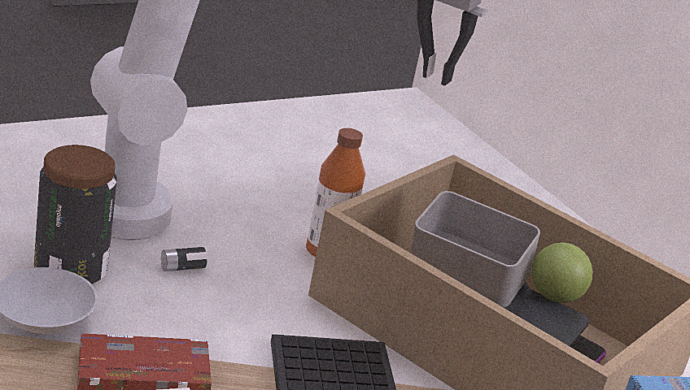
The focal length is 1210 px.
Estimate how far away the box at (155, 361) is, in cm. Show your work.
Real size ≈ 13.4 cm
Edges: (79, 361), (209, 361)
Size in pixels = 209 − 79 = 130 px
Distance from the camera = focal length × real size / size in pixels = 1210 × 13.4 / 130 = 124.7 cm
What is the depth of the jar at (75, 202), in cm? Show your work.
Real size ≈ 14.2 cm
Edges: (68, 271), (81, 145)
Size in pixels = √((81 − 68)² + (271 − 145)²) = 127 px
Distance from the camera = focal length × real size / size in pixels = 1210 × 14.2 / 127 = 135.3 cm
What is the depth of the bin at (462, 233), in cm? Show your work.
Real size ≈ 14.3 cm
Edges: (424, 211), (530, 273)
Size in pixels = √((530 − 424)² + (273 − 211)²) = 123 px
Distance from the camera = focal length × real size / size in pixels = 1210 × 14.3 / 123 = 140.7 cm
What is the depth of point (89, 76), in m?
3.292
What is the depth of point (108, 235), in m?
1.381
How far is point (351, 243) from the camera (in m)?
1.390
